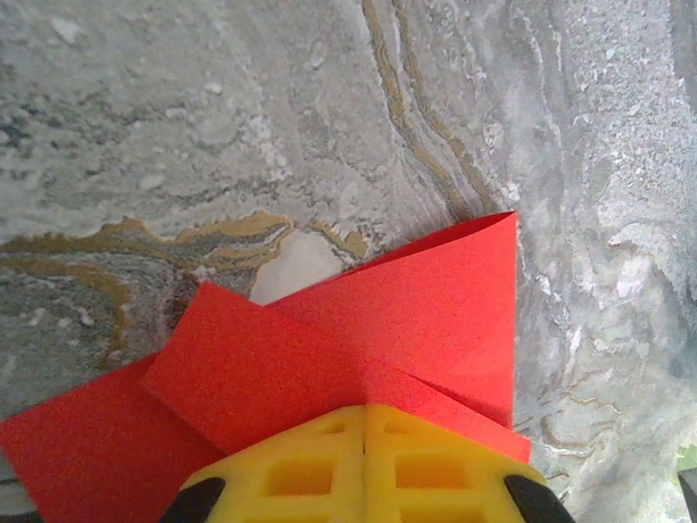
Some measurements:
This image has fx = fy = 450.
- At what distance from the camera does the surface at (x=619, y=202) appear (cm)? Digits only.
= 13.6
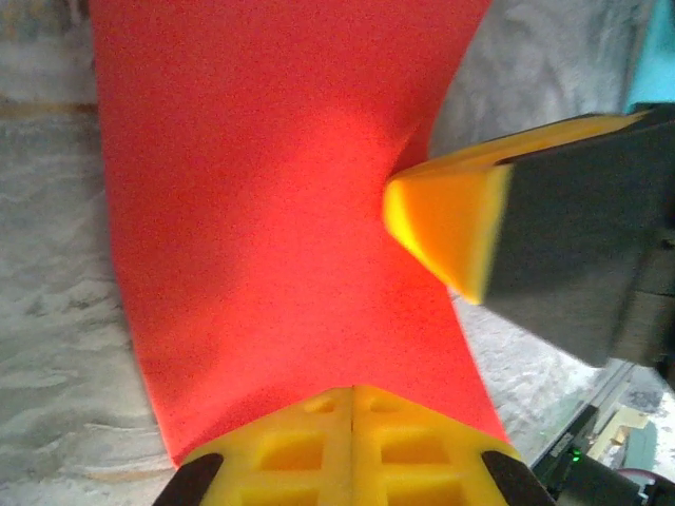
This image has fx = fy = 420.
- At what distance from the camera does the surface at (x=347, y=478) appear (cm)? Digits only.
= 5.8
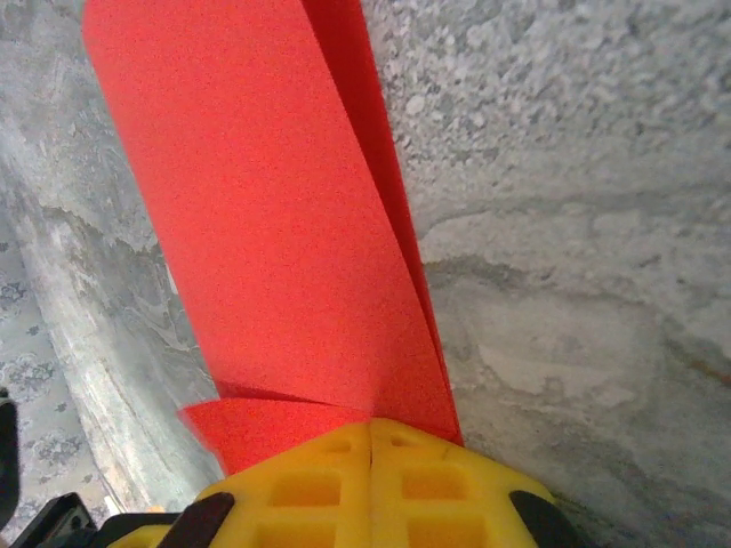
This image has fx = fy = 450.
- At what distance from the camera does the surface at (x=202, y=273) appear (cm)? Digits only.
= 14.0
